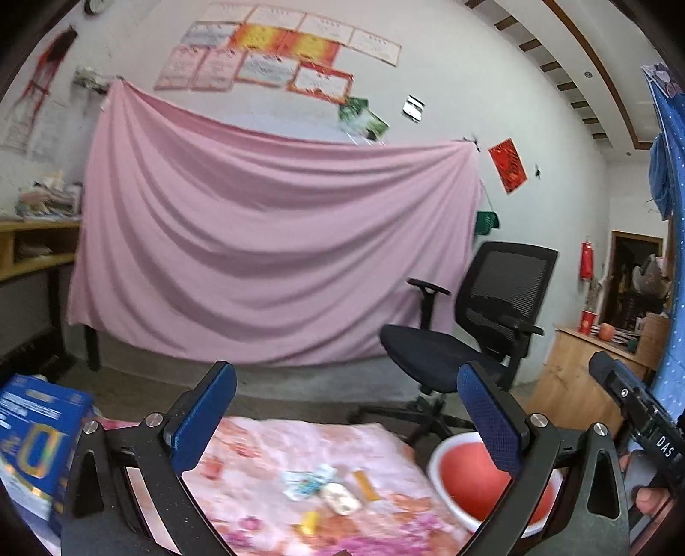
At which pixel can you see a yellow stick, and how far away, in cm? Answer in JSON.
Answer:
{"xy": [365, 486], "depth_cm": 27.7}

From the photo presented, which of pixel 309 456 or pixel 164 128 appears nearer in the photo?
pixel 309 456

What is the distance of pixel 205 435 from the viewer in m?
0.074

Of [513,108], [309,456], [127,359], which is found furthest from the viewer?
[513,108]

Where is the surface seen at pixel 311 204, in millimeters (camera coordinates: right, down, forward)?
(-127, -334, 1003)

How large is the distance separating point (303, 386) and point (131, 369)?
2.866 ft

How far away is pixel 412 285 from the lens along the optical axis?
1.087 metres

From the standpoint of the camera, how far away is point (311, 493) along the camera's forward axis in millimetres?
250

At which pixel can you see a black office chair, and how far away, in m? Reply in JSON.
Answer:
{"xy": [471, 325], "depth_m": 1.081}

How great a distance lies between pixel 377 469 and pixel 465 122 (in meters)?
1.633

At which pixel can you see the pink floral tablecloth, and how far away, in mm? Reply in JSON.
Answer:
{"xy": [257, 445], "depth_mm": 309}

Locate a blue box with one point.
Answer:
(34, 441)

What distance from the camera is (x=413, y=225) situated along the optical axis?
3.769 feet

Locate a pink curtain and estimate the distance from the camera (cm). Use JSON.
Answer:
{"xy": [266, 257], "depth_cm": 96.0}

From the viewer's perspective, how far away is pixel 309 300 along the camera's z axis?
1058 mm

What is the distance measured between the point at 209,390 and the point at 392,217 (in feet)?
3.642

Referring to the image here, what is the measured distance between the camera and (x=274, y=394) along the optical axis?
1.156 meters

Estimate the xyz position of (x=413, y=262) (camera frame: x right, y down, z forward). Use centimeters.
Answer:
(31.6, -11.8, 115.7)

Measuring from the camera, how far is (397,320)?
1183 millimetres

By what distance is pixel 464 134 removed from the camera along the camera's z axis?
119.3cm

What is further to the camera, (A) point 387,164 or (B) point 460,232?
(B) point 460,232

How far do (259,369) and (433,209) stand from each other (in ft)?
3.609
